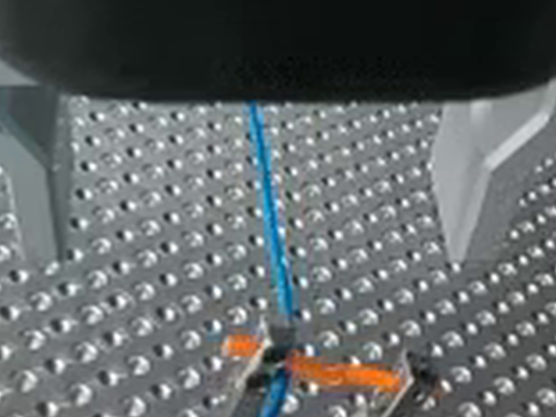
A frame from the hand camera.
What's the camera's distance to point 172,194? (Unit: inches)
It's 19.4in away.

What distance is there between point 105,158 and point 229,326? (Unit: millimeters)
108mm

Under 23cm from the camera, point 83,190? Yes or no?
no

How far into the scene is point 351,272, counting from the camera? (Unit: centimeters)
It's roughly 49.6cm from the lens.

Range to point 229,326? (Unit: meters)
0.439m from the camera.

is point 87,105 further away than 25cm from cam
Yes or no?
yes

